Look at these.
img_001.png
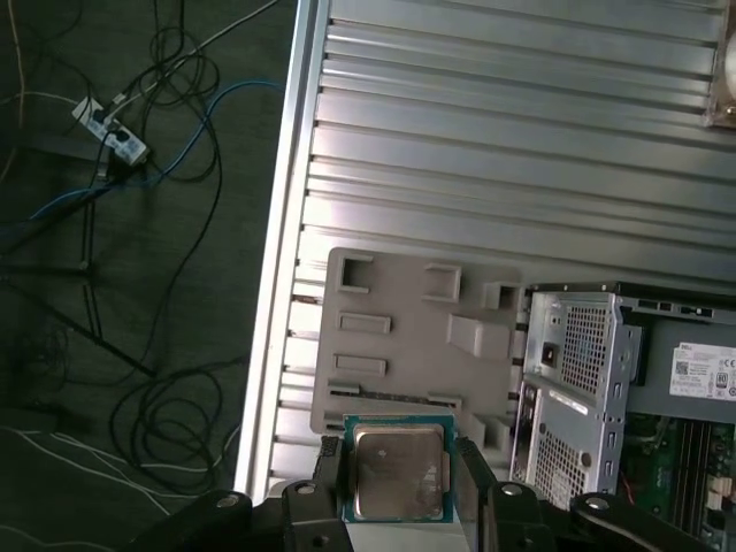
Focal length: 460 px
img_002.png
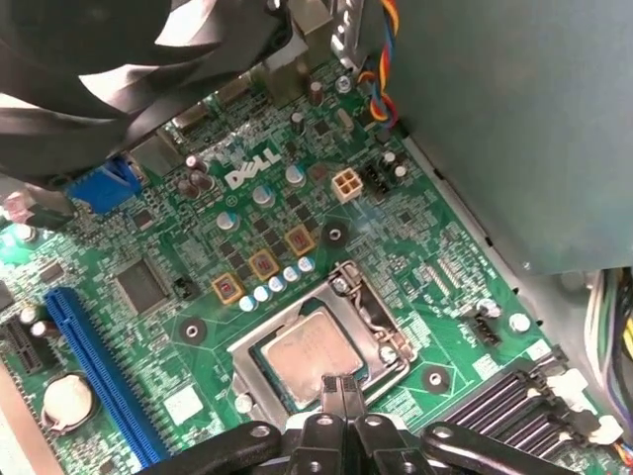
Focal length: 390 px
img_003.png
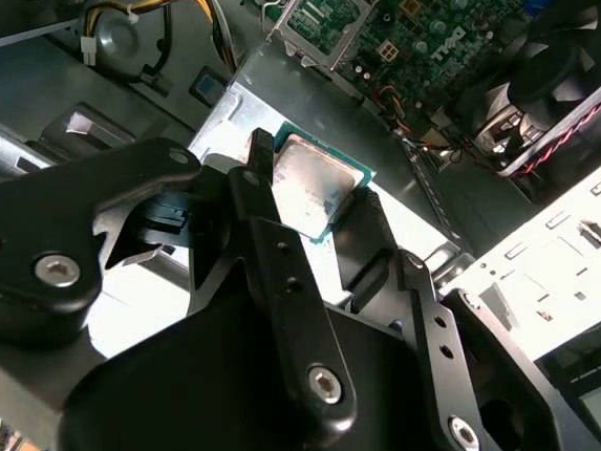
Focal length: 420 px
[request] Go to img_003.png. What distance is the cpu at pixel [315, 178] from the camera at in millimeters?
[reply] 147 millimetres
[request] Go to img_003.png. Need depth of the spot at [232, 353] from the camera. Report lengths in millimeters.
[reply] 69 millimetres
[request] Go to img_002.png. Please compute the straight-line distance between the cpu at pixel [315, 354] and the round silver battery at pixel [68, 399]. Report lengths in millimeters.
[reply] 104 millimetres
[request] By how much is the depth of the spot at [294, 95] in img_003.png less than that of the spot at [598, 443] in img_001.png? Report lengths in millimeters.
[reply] 135 millimetres
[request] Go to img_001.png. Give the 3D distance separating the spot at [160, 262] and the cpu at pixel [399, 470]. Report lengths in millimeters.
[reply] 1354 millimetres
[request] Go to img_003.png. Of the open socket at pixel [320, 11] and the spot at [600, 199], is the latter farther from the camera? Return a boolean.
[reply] false
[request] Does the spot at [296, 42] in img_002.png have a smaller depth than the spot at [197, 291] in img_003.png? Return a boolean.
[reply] false
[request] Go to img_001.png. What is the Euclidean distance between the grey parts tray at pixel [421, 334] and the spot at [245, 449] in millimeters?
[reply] 235 millimetres
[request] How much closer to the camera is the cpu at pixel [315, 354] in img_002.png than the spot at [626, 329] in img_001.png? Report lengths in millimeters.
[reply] 185 millimetres
